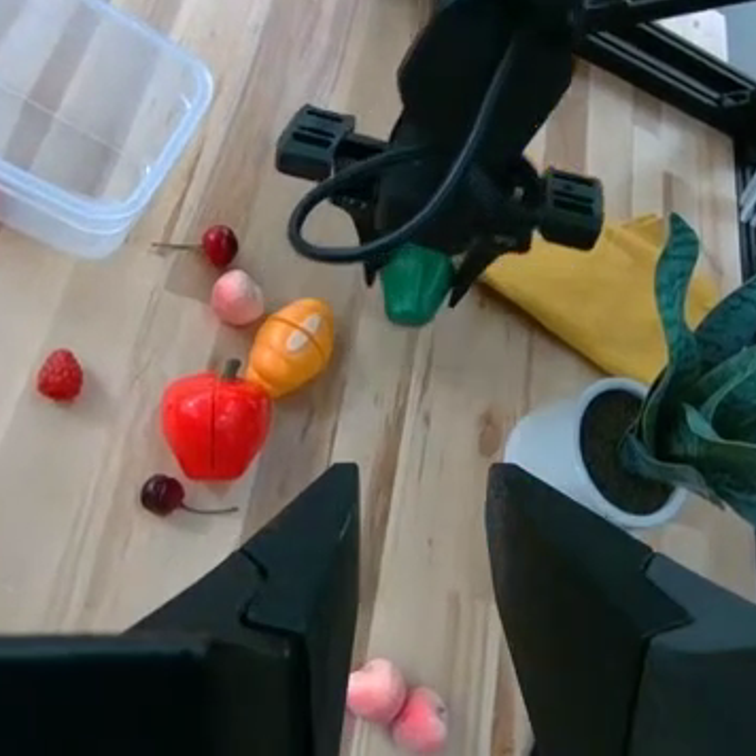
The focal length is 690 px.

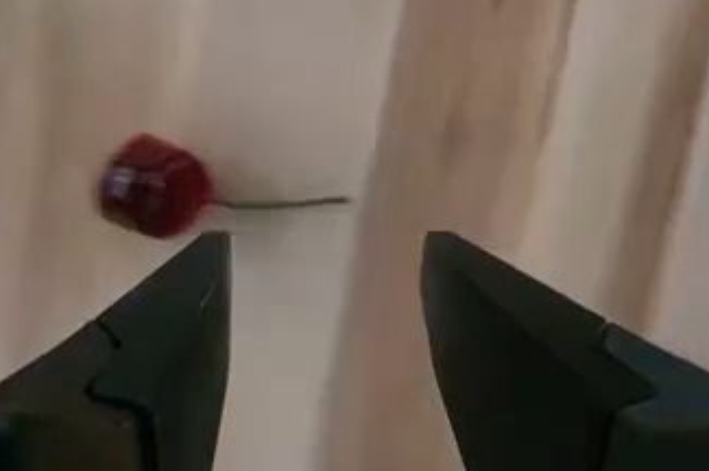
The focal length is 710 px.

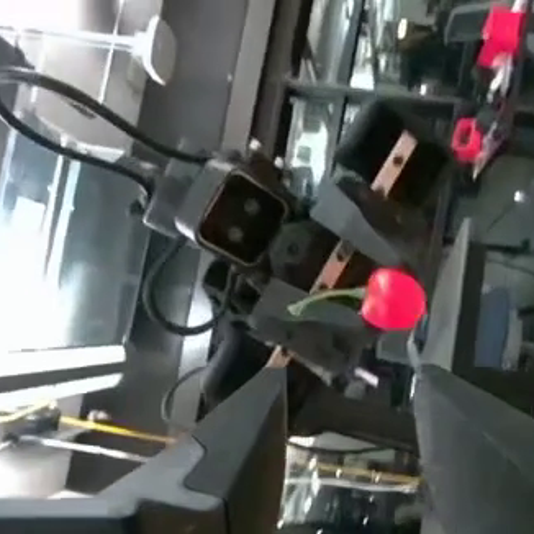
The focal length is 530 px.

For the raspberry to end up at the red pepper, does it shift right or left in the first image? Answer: Right.
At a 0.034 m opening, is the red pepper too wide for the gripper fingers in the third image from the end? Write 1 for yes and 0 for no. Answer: 1
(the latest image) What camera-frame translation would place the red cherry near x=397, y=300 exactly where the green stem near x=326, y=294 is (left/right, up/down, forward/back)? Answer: Left by 0.025 m, up by 0.003 m, forward by 0.065 m.
